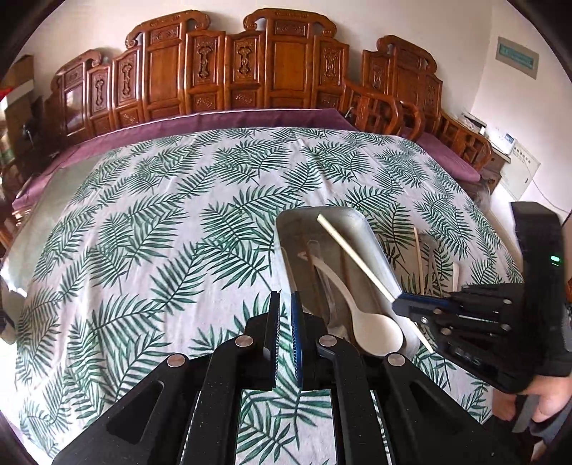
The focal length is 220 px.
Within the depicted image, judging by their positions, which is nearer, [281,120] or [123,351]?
[123,351]

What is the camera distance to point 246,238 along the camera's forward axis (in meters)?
0.309

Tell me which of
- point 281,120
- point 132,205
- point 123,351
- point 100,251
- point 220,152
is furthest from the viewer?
point 281,120

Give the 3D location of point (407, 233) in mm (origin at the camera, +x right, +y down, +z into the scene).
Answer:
(215, -17, 346)

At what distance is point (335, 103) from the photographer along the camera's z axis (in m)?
1.082

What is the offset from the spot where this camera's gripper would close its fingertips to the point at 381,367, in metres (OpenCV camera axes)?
(0.035, 0.010, -0.066)

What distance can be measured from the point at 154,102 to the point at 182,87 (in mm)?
184

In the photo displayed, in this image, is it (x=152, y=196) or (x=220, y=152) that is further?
(x=220, y=152)

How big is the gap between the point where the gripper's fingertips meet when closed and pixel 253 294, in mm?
133

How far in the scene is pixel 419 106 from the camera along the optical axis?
110.5 centimetres

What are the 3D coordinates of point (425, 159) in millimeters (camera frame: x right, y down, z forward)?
(472, -283, 591)

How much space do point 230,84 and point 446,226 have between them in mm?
1174

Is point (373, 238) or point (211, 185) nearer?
point (373, 238)

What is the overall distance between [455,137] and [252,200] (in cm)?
152.8

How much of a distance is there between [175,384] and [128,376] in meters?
0.208

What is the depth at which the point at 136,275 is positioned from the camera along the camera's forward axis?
0.818ft

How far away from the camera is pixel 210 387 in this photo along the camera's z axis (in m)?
0.054

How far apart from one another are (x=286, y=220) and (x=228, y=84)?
1.091m

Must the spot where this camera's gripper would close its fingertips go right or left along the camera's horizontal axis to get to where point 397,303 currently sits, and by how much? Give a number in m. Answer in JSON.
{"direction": "right", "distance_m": 0.103}

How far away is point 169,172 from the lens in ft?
1.321

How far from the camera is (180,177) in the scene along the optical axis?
392 mm

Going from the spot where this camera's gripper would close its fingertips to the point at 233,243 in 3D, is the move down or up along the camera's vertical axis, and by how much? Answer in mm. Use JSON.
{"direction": "up", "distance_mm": 35}

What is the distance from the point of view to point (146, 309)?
223 mm

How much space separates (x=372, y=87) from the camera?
3.381 ft

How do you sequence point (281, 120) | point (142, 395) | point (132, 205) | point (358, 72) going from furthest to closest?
1. point (358, 72)
2. point (281, 120)
3. point (132, 205)
4. point (142, 395)

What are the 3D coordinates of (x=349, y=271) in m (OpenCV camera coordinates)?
(0.085, 0.037, 0.285)

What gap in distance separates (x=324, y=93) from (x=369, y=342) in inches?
50.56
